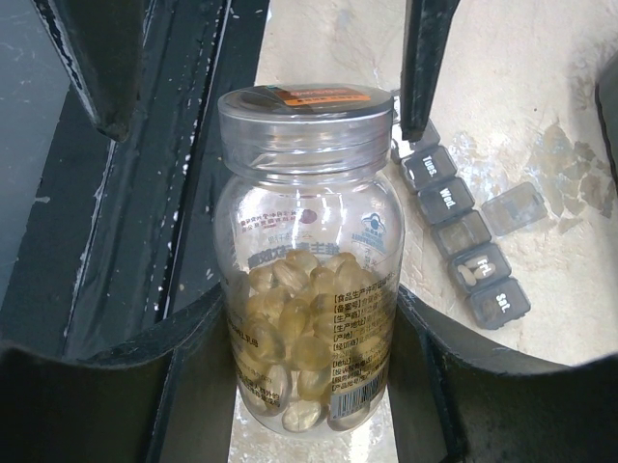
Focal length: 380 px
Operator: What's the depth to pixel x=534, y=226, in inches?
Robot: roughly 12.2 inches
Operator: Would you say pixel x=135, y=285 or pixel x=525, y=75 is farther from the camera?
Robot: pixel x=525, y=75
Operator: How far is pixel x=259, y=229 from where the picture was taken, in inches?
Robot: roughly 3.4 inches
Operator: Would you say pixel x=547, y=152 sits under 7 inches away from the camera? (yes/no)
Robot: no
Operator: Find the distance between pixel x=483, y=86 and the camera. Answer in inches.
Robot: roughly 13.2 inches
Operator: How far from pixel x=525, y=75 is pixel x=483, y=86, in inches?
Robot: roughly 1.7 inches
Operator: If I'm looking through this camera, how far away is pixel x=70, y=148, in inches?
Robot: roughly 11.9 inches
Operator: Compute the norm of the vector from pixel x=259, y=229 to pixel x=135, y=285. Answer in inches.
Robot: roughly 9.3 inches
